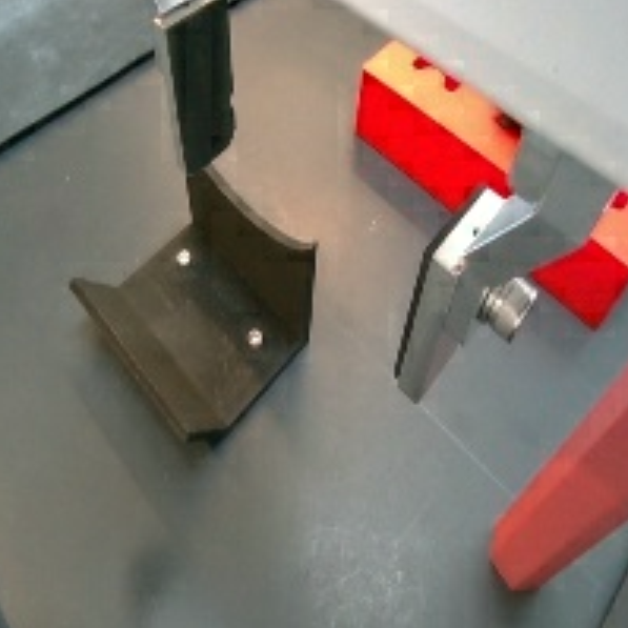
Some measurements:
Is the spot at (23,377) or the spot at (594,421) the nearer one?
the spot at (594,421)
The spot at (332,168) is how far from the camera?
42.8 cm
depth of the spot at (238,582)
26.9 cm
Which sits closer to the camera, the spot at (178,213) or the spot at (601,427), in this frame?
the spot at (601,427)
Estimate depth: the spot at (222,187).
32.5 cm
